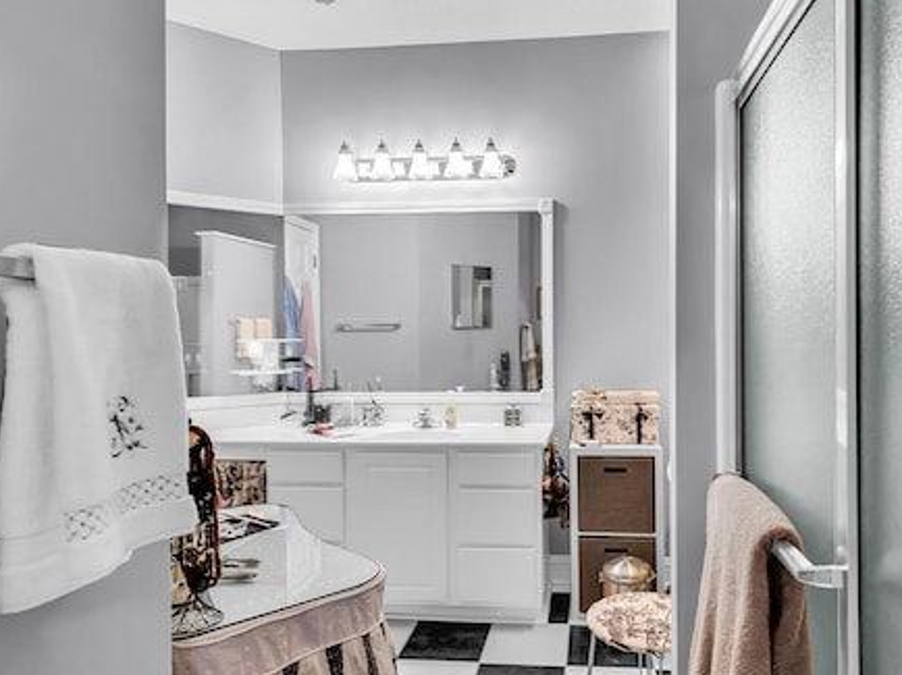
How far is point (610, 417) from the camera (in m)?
3.463
